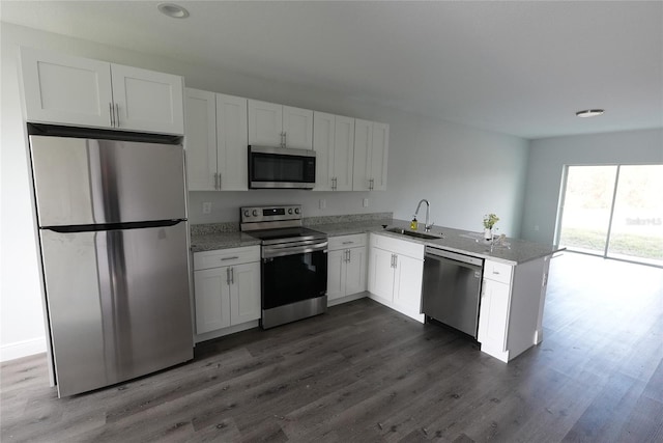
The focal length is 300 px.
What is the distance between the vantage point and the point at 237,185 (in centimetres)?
307

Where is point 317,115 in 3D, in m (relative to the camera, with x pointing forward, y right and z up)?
(3.51, -0.16, 1.23)

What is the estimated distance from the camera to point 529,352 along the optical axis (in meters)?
2.80

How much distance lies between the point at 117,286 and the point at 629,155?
8488 mm

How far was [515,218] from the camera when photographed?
7.61 m

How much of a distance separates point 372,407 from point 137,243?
2016 millimetres

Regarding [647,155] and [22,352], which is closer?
[22,352]

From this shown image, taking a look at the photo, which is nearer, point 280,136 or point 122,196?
point 122,196

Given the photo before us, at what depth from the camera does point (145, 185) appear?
85.1 inches

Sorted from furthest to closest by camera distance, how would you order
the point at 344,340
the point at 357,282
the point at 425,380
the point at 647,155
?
the point at 647,155
the point at 357,282
the point at 344,340
the point at 425,380

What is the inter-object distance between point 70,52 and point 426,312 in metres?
4.04

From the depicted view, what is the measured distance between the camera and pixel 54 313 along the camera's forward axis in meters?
2.01

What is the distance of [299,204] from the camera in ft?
12.4

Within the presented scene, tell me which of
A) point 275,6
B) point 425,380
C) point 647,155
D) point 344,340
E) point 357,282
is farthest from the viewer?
point 647,155

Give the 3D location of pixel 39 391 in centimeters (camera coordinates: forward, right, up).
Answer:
(216, -208, -121)

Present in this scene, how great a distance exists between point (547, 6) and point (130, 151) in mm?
2838

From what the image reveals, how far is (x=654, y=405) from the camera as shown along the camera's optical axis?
216 centimetres

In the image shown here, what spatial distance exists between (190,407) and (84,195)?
1.57m

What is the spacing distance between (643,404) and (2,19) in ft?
17.9

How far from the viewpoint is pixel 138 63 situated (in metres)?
2.79

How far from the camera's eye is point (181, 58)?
2898 mm

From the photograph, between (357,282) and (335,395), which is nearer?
(335,395)

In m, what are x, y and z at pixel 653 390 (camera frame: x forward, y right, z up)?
(2.31, 2.46, -1.29)
